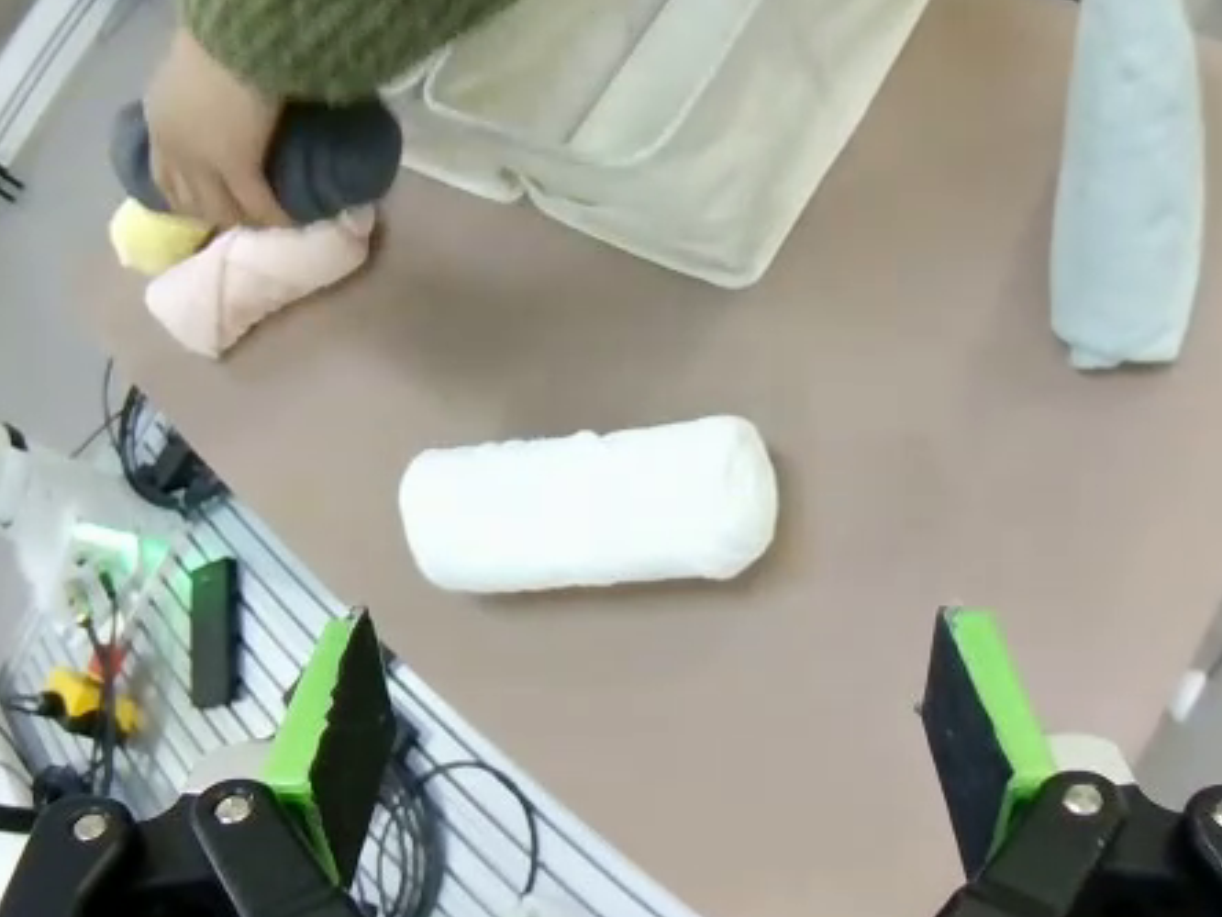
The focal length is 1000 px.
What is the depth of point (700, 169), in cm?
54.6
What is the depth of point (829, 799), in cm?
47.6
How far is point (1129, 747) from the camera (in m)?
0.42
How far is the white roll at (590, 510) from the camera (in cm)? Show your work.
Actual span ≈ 8.6 cm
Edges: (581, 430), (599, 586)
Span in the image = sqrt((599 - 581)^2 + (586 - 430)^2) = 157 px
Depth = focal length * actual span / span in the image = 1000 * 8.6 / 157 = 54.8 cm
